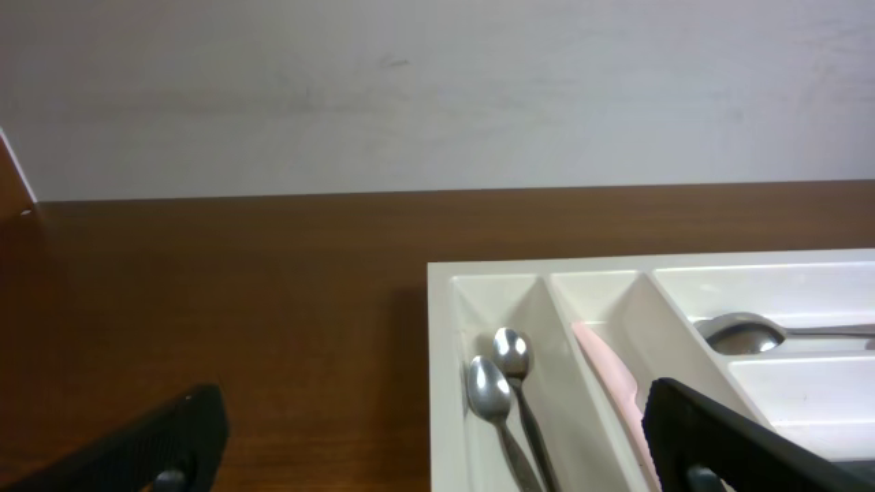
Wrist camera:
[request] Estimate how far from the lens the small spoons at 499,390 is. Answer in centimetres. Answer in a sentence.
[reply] The small spoons at 499,390 have a depth from the camera of 29.4 cm.
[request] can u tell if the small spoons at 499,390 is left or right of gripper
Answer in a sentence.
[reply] The lateral correction needed for the small spoons at 499,390 is to the right.
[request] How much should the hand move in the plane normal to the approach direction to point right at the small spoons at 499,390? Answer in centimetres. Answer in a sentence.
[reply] The in-plane displacement from the gripper axis to the small spoons at 499,390 amounts to 4.0 cm right and 14.2 cm down.
